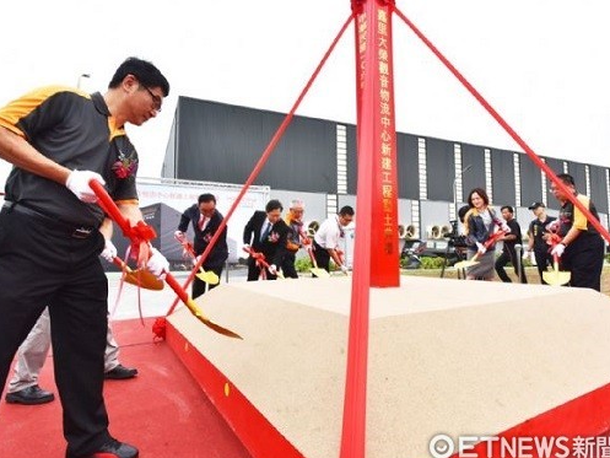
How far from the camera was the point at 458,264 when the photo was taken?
187 inches

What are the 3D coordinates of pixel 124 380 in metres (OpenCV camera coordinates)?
(-1.15, 0.96, 2.43)

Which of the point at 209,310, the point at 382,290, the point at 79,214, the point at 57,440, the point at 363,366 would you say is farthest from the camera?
the point at 209,310

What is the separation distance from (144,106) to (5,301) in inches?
34.1

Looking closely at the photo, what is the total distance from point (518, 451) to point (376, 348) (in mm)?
527

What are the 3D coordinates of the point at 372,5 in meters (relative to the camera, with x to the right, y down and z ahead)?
(0.38, -1.27, 2.23)

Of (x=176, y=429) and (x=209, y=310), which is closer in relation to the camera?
(x=176, y=429)

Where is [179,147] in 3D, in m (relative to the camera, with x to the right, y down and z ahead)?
(-5.43, -3.50, 16.55)

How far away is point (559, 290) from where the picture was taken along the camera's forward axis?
7.59 feet

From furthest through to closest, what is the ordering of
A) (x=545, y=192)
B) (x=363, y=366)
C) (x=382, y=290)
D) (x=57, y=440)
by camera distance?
(x=545, y=192) > (x=382, y=290) > (x=57, y=440) > (x=363, y=366)

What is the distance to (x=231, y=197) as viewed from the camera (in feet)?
34.5

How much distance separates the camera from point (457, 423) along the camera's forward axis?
1204mm

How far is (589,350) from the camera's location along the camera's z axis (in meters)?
1.85

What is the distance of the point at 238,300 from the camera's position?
263 cm

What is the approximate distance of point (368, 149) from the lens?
1.52m

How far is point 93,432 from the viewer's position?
1.48 m

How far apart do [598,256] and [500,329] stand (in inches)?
116

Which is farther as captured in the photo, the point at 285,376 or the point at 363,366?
the point at 285,376

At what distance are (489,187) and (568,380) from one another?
26.8m

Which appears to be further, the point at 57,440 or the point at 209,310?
the point at 209,310

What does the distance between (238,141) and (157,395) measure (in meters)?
17.1

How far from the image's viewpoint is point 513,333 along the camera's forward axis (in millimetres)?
1722

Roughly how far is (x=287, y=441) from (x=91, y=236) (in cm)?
103
